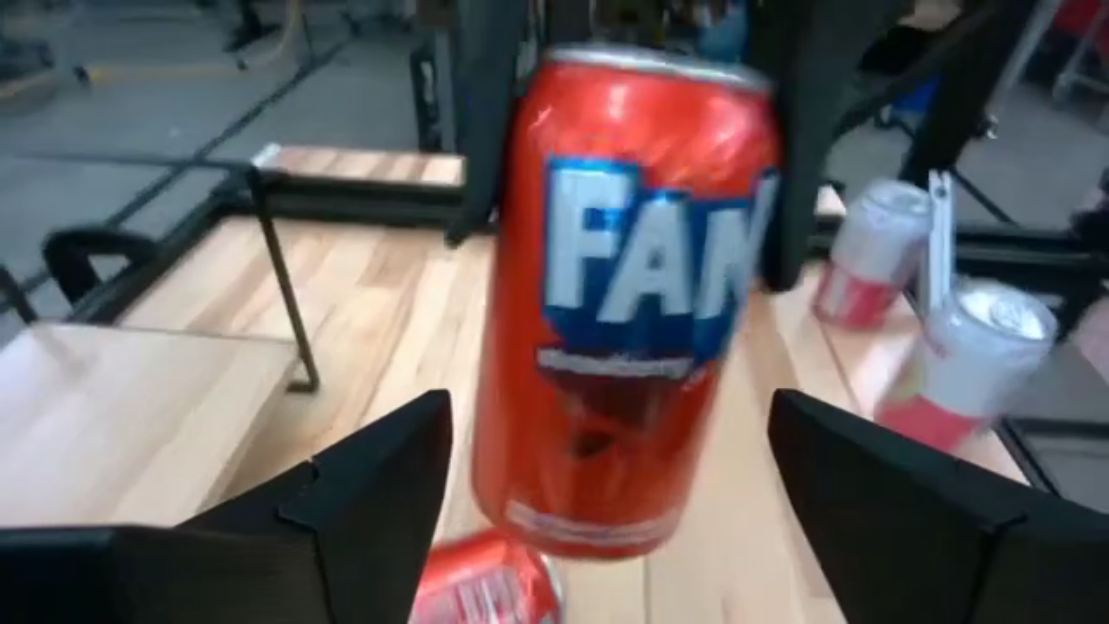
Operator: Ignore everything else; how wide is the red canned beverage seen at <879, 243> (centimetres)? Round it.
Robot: About 7 centimetres
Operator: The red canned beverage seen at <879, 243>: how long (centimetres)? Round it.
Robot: About 14 centimetres
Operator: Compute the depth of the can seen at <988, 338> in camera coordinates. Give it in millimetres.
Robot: About 344 millimetres
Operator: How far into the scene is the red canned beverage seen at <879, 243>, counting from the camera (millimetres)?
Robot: About 486 millimetres
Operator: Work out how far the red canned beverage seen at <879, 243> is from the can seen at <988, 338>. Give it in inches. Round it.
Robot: About 6 inches
